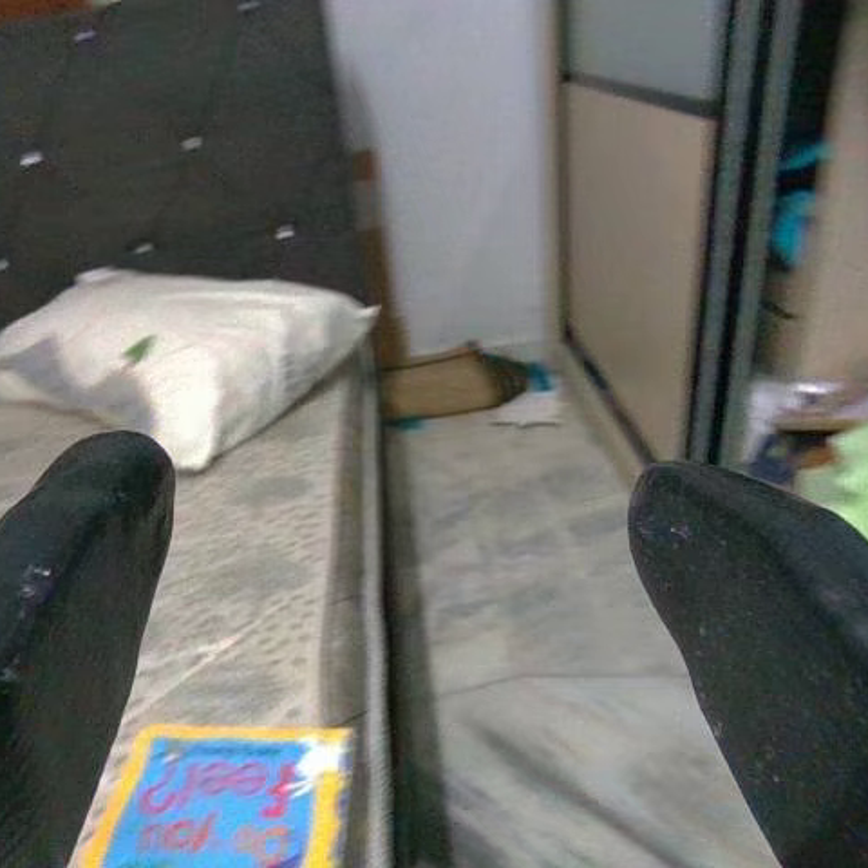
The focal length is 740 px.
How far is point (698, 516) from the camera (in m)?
0.086
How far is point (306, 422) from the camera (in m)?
0.965
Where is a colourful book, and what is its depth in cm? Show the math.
Pixel: (228, 796)
Edge pixels: (111, 796), (348, 796)
Apparent span = 348 - 111 = 237 px
True span ~ 16.3 cm
Distance from the camera = focal length * true span / apparent span = 740 * 16.3 / 237 = 50.9 cm
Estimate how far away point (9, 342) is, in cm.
116.7
